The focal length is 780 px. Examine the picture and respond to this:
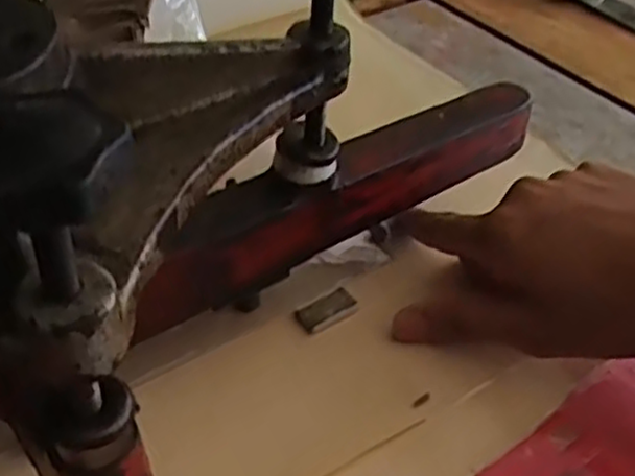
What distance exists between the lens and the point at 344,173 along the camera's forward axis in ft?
1.022

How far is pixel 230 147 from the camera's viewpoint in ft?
0.778

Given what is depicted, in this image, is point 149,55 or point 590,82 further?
point 590,82

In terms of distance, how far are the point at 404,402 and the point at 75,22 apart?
20.1cm

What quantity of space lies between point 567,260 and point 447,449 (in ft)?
0.274

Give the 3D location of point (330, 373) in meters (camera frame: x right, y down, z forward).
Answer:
(0.005, 0.055, 0.317)

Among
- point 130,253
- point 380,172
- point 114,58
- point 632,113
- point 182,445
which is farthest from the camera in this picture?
point 632,113

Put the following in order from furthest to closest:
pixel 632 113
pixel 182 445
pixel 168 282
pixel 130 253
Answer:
pixel 632 113 > pixel 182 445 > pixel 168 282 > pixel 130 253

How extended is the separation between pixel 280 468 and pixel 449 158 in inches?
5.90

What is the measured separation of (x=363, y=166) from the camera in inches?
12.40

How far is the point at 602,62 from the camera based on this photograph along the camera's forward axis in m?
0.538

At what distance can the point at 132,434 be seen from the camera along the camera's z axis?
21.1 cm

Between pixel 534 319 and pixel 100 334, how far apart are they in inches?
7.41

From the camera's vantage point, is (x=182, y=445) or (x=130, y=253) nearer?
(x=130, y=253)

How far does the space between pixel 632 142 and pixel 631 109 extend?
0.134ft

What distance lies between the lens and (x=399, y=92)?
1.627ft

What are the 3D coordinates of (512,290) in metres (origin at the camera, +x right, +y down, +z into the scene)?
(0.077, 0.021, 0.310)

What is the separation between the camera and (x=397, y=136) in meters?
0.334

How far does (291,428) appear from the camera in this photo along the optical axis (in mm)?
296

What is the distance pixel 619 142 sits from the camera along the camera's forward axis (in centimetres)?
46.0

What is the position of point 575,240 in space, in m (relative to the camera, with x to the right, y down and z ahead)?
(0.096, 0.001, 0.293)
